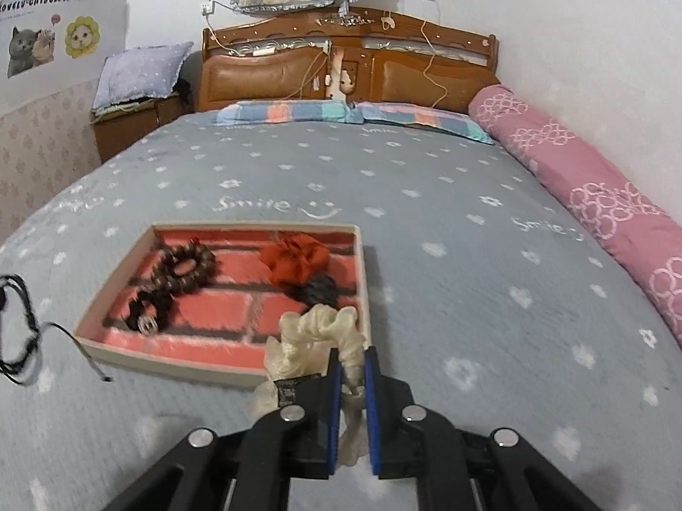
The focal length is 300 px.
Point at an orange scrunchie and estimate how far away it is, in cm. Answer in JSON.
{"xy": [297, 257], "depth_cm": 34.1}
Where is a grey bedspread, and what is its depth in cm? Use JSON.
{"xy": [505, 319], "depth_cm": 33.9}
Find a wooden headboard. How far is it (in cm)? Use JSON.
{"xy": [316, 53], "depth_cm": 132.8}
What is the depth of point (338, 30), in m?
1.294
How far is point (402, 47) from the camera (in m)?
1.353
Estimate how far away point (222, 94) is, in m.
1.393
